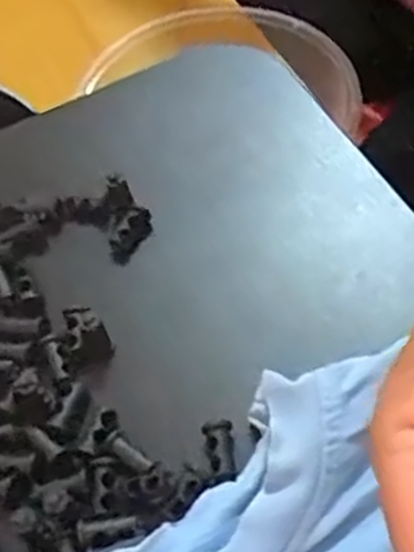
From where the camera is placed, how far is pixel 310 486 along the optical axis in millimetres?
206

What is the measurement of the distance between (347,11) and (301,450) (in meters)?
0.487

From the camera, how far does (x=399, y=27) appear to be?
2.145 feet

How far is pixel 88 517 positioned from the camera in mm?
217

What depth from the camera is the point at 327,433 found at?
8.37 inches

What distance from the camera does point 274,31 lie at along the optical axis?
589mm

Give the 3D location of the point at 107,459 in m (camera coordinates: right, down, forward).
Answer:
(-0.027, 0.050, 0.223)

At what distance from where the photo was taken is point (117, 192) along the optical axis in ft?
0.889

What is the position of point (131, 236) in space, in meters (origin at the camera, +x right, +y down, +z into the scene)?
(-0.024, -0.013, 0.271)

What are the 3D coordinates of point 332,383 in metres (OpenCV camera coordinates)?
(0.035, 0.030, 0.222)

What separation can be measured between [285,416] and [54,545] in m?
0.069

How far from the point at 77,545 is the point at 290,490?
5.7 centimetres

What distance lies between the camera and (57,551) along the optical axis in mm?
215

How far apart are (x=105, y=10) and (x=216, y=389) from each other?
0.426 meters

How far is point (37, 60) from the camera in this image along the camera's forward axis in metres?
0.767

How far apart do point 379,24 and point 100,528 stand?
530 mm

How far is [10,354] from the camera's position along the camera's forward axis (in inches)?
9.85
